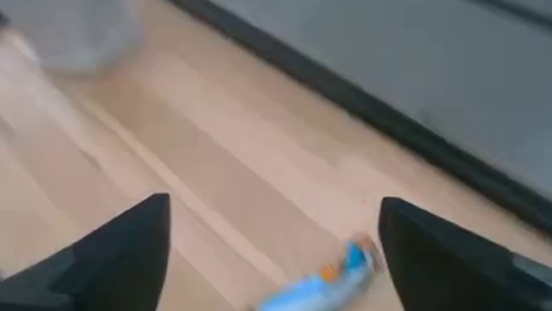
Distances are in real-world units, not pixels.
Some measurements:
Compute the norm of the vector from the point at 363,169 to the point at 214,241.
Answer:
approx 14.4 cm
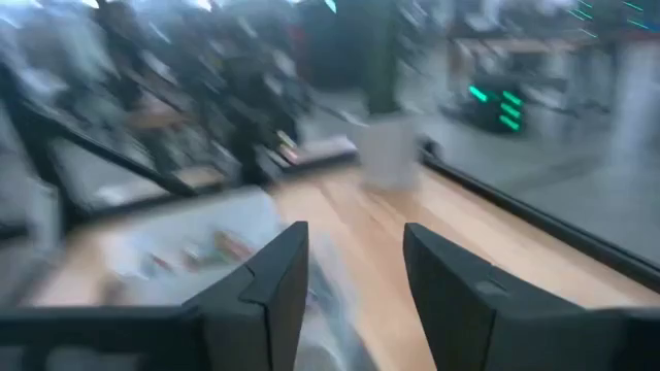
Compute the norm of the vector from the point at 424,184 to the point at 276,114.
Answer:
approx 32.0 cm
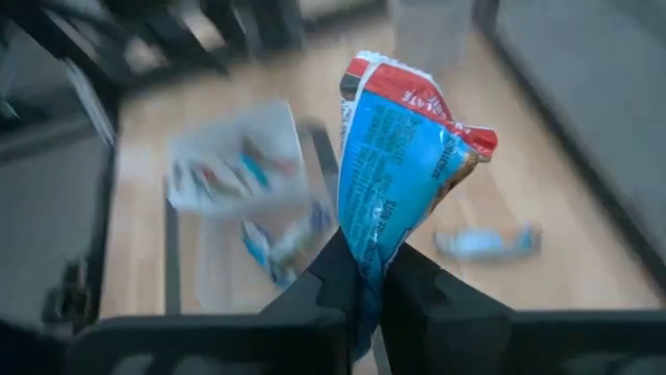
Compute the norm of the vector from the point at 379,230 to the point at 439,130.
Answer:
approx 2.6 cm
